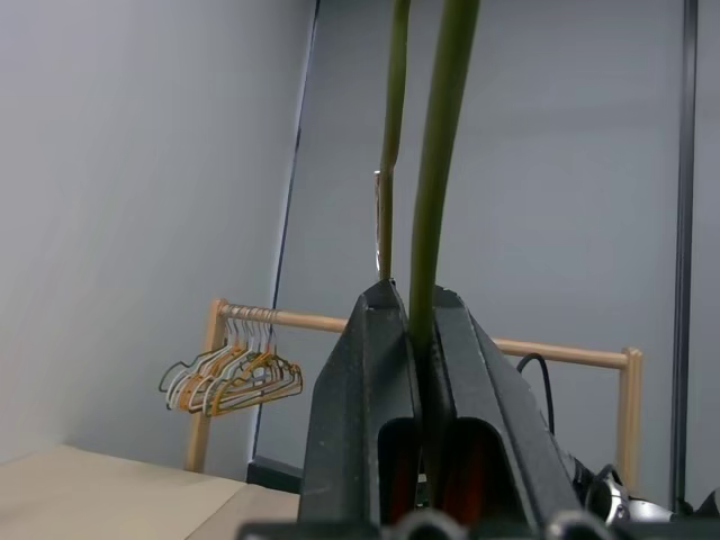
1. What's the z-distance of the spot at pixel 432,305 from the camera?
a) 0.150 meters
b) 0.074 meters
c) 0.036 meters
b) 0.074 meters
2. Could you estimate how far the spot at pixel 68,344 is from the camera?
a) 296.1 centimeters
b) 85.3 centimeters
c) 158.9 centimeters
b) 85.3 centimeters
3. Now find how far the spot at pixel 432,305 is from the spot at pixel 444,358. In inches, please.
0.4 inches
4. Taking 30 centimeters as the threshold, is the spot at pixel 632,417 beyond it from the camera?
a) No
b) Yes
b) Yes
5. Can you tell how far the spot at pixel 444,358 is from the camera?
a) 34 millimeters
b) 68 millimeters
b) 68 millimeters
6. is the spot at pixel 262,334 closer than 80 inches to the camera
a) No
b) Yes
b) Yes
